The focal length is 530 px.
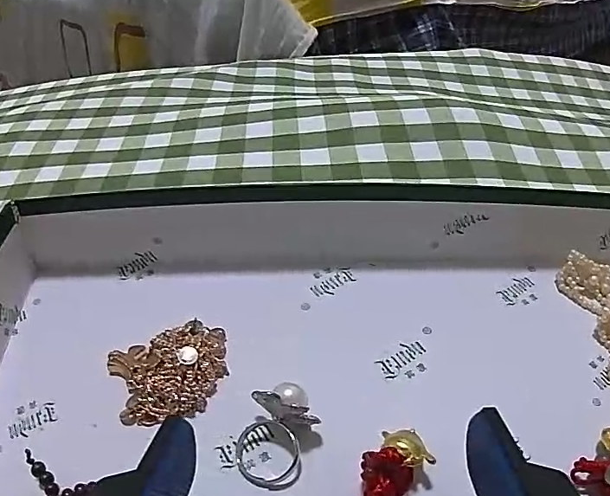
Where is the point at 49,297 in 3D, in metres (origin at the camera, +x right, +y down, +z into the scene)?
(-0.101, 0.018, 0.192)

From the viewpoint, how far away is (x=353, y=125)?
28.3cm

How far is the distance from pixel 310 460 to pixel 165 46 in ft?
1.678

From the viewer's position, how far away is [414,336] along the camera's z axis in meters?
0.179

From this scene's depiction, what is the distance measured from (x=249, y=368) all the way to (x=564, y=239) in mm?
135

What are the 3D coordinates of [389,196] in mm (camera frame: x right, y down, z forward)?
(31, -19, 191)

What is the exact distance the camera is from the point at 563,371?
0.544ft

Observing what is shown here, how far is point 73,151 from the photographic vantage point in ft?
0.923

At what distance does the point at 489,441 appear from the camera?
10.0 centimetres

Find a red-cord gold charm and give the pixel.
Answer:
(395,478)

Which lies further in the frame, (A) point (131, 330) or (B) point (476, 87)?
(B) point (476, 87)

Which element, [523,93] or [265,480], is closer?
[265,480]

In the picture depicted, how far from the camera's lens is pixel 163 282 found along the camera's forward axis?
19.8cm

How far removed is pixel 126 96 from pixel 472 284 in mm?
260

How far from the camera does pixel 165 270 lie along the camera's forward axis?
0.203 metres

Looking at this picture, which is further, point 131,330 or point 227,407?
point 131,330

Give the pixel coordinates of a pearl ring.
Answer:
(279, 430)

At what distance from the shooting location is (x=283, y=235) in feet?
0.646

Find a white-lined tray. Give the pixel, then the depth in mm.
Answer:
(369, 222), 195 mm

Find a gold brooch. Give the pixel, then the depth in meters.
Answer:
[170, 370], 0.164 meters

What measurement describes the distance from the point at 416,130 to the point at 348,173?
5.1 cm

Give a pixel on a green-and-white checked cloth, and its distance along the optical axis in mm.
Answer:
[326, 119], 289 mm
